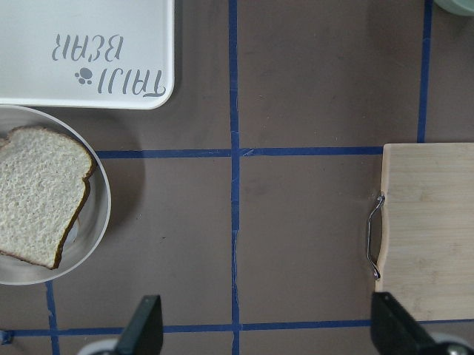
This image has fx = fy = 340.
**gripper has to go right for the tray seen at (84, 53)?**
no

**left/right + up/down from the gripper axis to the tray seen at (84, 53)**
19.6 centimeters left and 18.2 centimeters up.

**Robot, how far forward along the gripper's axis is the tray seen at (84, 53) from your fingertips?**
Approx. 26.4 centimeters.

